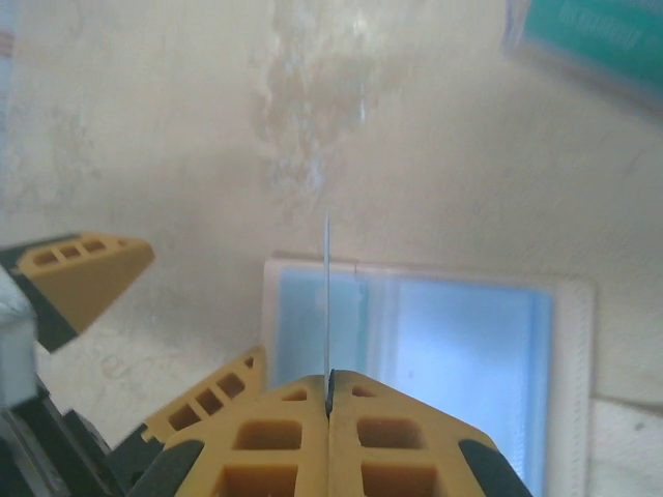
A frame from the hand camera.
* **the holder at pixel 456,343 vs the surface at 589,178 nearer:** the surface at 589,178
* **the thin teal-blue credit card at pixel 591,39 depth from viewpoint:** 5.5 inches
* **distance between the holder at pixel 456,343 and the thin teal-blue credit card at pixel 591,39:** 4.9 inches
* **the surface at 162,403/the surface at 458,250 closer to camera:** the surface at 458,250
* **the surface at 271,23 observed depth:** 9.9 inches
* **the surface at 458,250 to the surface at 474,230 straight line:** 0.4 inches
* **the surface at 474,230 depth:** 6.8 inches
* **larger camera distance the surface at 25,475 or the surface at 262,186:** the surface at 262,186
